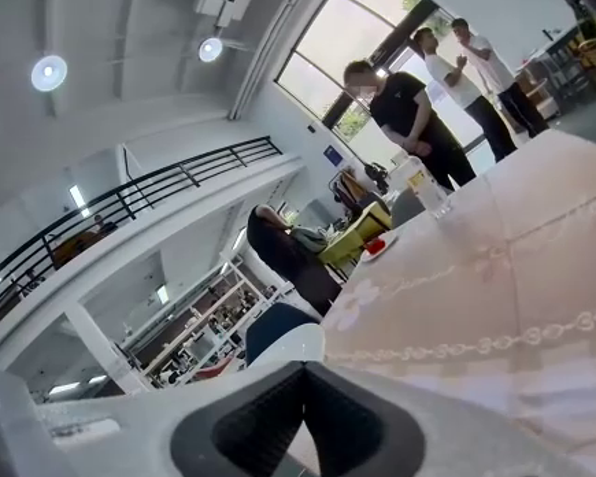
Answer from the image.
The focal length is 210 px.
distance camera to the point at (287, 169) = 463 cm
distance camera to the point at (192, 163) = 368 cm
distance camera to the point at (455, 395) = 13 cm
distance camera to the point at (148, 314) = 357 cm
distance camera to the point at (150, 198) = 302 cm
distance camera to the point at (278, 318) = 97 cm
depth of the point at (461, 218) = 38 cm
